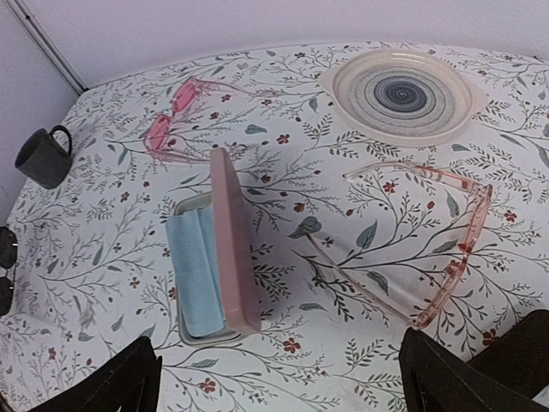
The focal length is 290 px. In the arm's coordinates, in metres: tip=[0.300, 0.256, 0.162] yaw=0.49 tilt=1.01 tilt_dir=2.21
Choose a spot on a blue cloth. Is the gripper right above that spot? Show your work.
Blue cloth: at (193, 266)
Spot straight below the gripper: (323, 359)
Offset right in the image ≈ -0.127 m
Offset up in the image ≈ 0.096 m
Image right, in the arm's axes = (cos(yaw), sin(yaw)) = (cos(0.49), sin(0.49)) = (0.882, 0.471)
Image up, in the arm's axes = (-sin(yaw), cos(yaw)) = (-0.471, 0.882)
Move = offset right × image right + offset up × image up = -0.127 × (0.882, 0.471) + 0.096 × (-0.471, 0.882) = (-0.157, 0.025) m
Target = tip + move = (0.300, 0.256) + (-0.157, 0.025) = (0.143, 0.281) m
Distance to move = √((-0.157)² + 0.025²) = 0.159 m
Lined up (within 0.02 m)? 0.159 ≥ 0.02, so no
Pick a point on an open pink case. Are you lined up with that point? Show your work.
Open pink case: at (228, 240)
Spot straight below the gripper: (323, 359)
Offset right in the image ≈ -0.053 m
Offset up in the image ≈ 0.083 m
Image right, in the arm's axes = (cos(yaw), sin(yaw)) = (cos(0.49), sin(0.49)) = (0.882, 0.471)
Image up, in the arm's axes = (-sin(yaw), cos(yaw)) = (-0.471, 0.882)
Move = offset right × image right + offset up × image up = -0.053 × (0.882, 0.471) + 0.083 × (-0.471, 0.882) = (-0.086, 0.048) m
Target = tip + move = (0.300, 0.256) + (-0.086, 0.048) = (0.214, 0.304) m
Distance to move = √((-0.086)² + 0.048²) = 0.098 m
Lined up (within 0.02 m)? 0.098 ≥ 0.02, so no
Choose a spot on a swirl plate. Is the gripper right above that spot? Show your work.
Swirl plate: at (401, 91)
Spot straight below the gripper: (323, 359)
Offset right in the image ≈ 0.136 m
Offset up in the image ≈ 0.296 m
Image right, in the arm's axes = (cos(yaw), sin(yaw)) = (cos(0.49), sin(0.49)) = (0.882, 0.471)
Image up, in the arm's axes = (-sin(yaw), cos(yaw)) = (-0.471, 0.882)
Move = offset right × image right + offset up × image up = 0.136 × (0.882, 0.471) + 0.296 × (-0.471, 0.882) = (-0.019, 0.325) m
Target = tip + move = (0.300, 0.256) + (-0.019, 0.325) = (0.281, 0.581) m
Distance to move = √((-0.019)² + 0.325²) = 0.326 m
Lined up (within 0.02 m)? 0.326 ≥ 0.02, so no
